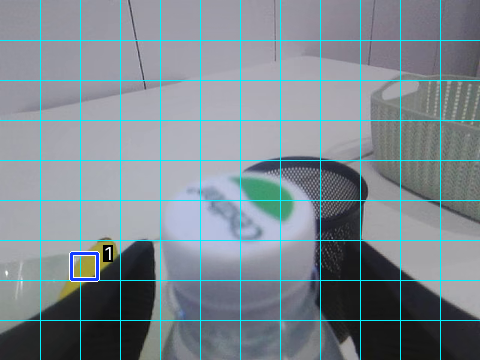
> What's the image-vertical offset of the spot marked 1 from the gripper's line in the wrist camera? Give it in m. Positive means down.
0.063
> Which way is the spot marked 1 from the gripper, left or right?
left
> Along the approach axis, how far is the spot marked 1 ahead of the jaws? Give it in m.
0.086
